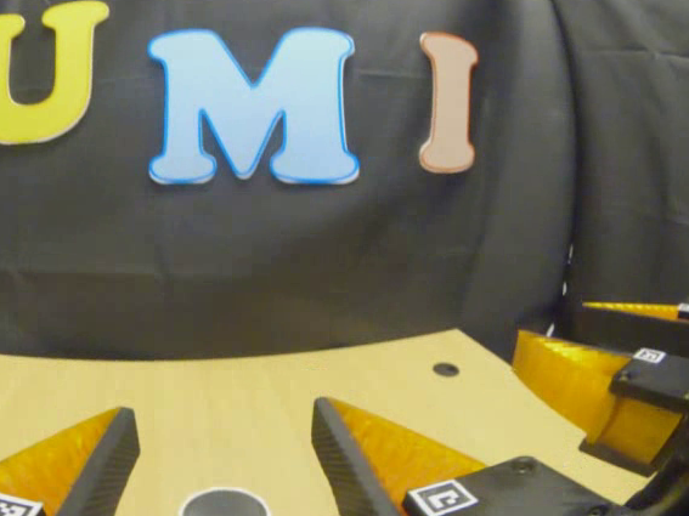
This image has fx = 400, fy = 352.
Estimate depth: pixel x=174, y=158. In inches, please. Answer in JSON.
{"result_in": 24.7}
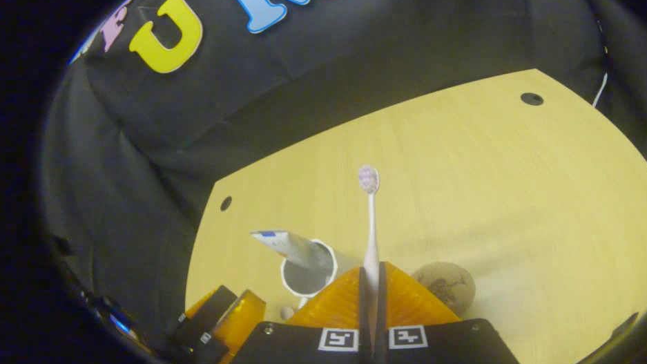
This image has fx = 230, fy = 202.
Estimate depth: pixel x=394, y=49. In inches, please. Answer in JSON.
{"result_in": 15.7}
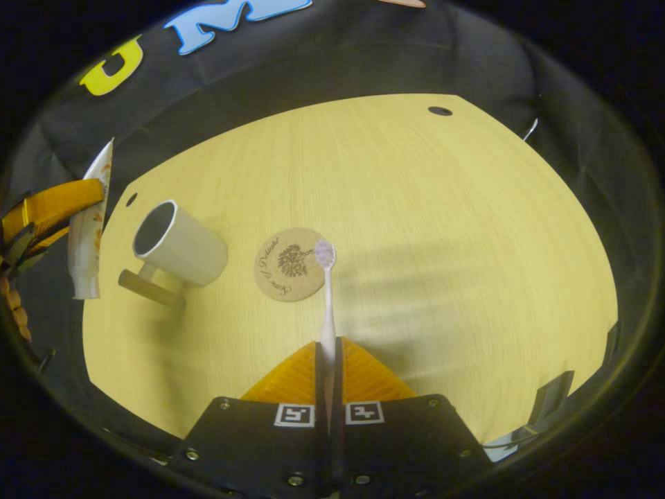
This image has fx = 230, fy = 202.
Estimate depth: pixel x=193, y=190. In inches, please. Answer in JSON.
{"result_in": 15.3}
